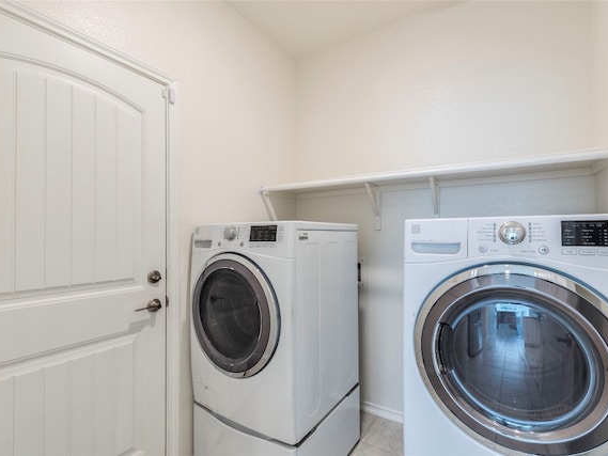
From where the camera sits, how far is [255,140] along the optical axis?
209 cm

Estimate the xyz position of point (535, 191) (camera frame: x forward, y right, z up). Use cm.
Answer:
(161, 130, 20)

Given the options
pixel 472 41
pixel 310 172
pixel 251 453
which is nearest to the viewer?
pixel 251 453

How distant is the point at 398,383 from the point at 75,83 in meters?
2.38

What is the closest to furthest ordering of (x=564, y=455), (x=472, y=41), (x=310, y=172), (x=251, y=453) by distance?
1. (x=564, y=455)
2. (x=251, y=453)
3. (x=472, y=41)
4. (x=310, y=172)

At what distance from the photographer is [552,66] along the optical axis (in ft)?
5.17

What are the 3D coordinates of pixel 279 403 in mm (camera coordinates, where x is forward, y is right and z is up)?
(1291, -106, -769)

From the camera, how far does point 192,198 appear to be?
1658 millimetres

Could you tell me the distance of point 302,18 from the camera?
201 centimetres

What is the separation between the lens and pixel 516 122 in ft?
5.46

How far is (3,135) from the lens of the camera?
3.48 feet

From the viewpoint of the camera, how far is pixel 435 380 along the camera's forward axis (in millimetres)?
1065

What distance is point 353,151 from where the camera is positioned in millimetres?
2199

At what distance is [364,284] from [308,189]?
80 cm

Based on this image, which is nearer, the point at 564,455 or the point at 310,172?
the point at 564,455

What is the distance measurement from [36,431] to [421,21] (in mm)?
2899

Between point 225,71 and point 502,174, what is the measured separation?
1784 millimetres

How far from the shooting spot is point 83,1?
1265mm

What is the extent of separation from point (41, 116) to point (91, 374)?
1.05 meters

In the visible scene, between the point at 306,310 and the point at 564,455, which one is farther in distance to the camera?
the point at 306,310

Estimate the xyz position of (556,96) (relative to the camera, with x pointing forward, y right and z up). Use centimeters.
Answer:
(157, 138, 72)

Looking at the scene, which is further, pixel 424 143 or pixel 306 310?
pixel 424 143

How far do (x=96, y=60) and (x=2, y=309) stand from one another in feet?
3.45
